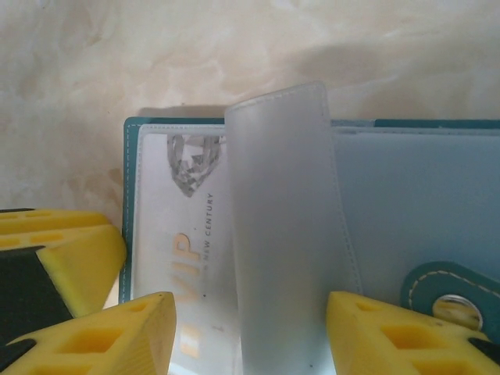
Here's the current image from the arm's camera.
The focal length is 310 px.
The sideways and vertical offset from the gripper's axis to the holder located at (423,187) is 45 mm to the right and 38 mm up.
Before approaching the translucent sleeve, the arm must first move 10 mm to the right and 20 mm up.
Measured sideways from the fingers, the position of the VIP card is 28 mm to the left.
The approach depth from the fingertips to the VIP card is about 27 mm.
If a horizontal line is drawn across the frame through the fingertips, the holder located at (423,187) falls above it.
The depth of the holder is 81 mm.
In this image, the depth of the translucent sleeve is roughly 93 mm.
